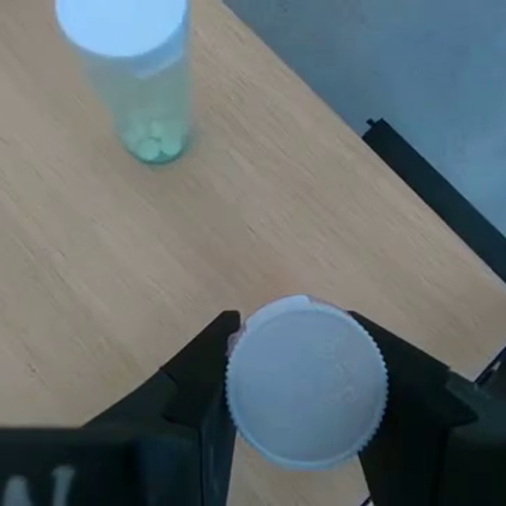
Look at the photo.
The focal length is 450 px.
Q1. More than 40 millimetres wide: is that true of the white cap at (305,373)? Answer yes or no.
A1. no

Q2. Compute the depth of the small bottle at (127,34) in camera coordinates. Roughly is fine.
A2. 9 centimetres

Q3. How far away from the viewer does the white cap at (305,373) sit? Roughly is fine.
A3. 8 centimetres

